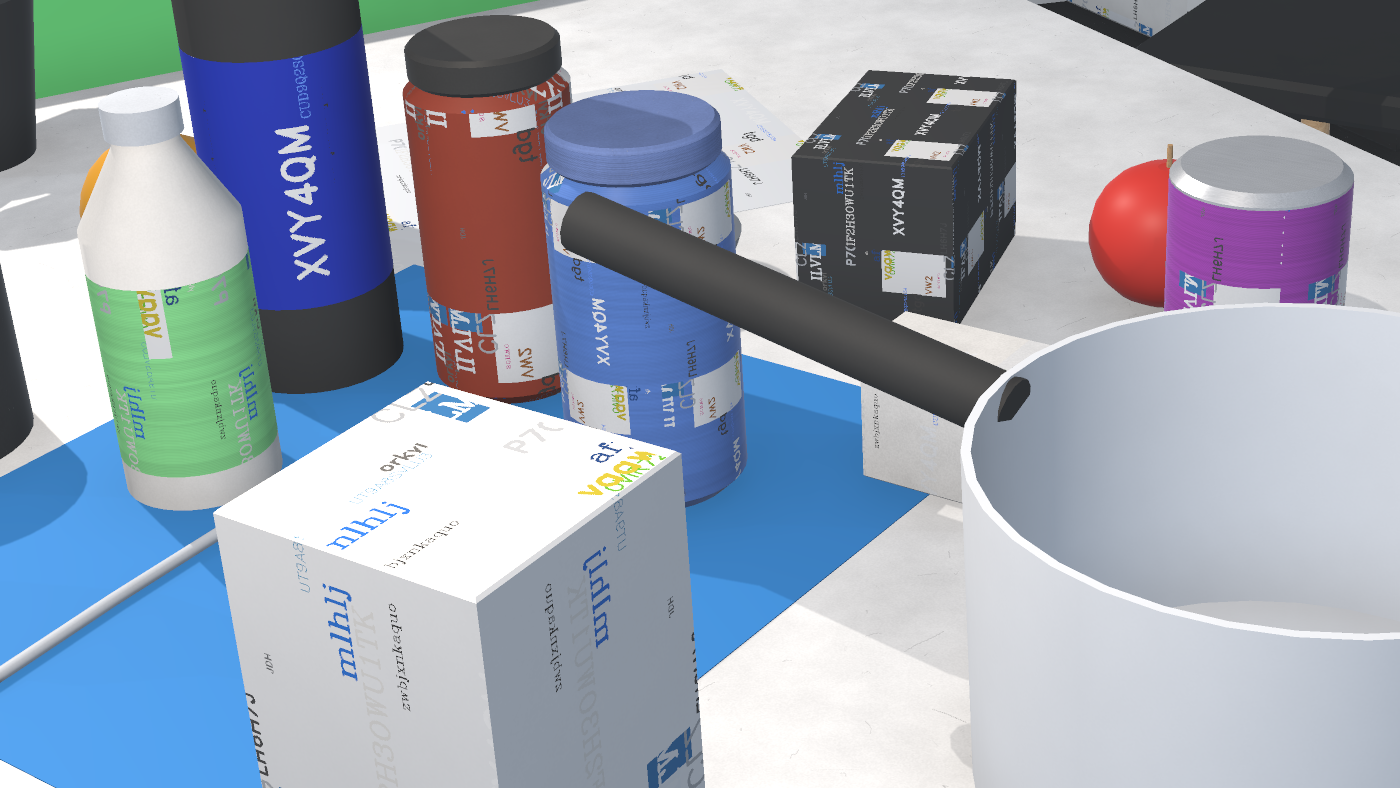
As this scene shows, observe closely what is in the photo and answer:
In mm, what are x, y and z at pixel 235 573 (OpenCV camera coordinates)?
(-98, 38, 483)

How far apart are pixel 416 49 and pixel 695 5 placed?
1.836 ft

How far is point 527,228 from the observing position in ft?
3.039

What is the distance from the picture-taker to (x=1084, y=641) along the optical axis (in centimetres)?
60.8

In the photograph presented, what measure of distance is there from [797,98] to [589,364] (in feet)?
1.549

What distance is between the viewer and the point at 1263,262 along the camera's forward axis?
816 mm

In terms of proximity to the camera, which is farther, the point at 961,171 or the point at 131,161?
the point at 961,171

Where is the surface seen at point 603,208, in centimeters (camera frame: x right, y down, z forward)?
(-3.3, -6.3, 77.7)

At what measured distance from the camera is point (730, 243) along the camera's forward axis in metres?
0.846

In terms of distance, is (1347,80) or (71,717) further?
(1347,80)

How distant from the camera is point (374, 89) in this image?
52.83 inches

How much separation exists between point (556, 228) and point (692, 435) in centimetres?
9.4

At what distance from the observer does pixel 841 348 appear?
2.395ft

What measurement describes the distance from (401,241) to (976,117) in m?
0.299

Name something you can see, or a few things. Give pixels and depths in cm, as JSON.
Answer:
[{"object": "box", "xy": [908, 193], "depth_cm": 97.7}, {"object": "bottle", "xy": [175, 313], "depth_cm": 86.2}]

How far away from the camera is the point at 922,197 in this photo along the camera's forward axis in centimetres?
97.6

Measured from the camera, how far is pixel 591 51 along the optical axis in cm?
138.1

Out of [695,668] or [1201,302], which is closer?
[695,668]
